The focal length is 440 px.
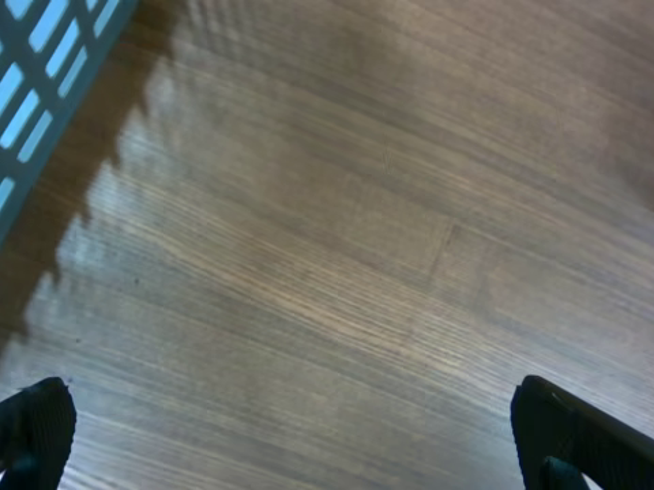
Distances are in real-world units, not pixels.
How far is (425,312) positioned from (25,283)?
0.781 ft

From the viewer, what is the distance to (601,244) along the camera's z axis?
0.32m

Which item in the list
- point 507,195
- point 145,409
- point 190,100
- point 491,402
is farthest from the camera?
point 507,195

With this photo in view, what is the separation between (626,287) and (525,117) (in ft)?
0.46

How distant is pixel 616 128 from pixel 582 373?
7.11 inches

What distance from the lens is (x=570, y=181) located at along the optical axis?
0.32m

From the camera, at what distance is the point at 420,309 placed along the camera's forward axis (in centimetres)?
28.6

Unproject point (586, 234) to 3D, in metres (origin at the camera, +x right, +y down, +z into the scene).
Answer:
(0.181, -0.007, 0.322)

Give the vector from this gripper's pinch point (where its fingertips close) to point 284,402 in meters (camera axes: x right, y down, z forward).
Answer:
(-0.018, 0.059, 0.164)

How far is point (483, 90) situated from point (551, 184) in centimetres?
8.1

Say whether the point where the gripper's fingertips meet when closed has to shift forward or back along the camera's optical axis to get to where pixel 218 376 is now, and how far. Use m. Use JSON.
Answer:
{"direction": "forward", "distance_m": 0.157}

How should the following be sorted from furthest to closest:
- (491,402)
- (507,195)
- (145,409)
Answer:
(507,195), (491,402), (145,409)

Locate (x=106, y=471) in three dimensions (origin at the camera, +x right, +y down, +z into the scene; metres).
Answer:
(-0.121, 0.124, 0.232)

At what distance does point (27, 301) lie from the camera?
0.23 m

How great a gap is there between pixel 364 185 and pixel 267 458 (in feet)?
0.57

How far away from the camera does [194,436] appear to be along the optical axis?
0.803 feet

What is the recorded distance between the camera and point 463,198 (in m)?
0.30

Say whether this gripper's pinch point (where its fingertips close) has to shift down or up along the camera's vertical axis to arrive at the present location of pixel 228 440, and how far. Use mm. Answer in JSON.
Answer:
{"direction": "down", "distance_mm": 78}

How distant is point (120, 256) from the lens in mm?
248

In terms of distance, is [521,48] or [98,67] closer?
[98,67]

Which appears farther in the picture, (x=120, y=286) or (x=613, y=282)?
(x=613, y=282)

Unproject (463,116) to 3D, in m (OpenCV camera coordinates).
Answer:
(0.094, -0.089, 0.311)

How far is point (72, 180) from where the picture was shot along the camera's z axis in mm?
247

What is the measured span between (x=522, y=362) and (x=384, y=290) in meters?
0.10

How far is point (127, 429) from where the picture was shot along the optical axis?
23.7cm

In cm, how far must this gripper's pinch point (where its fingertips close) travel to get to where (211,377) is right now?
17.2

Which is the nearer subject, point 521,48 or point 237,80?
point 237,80
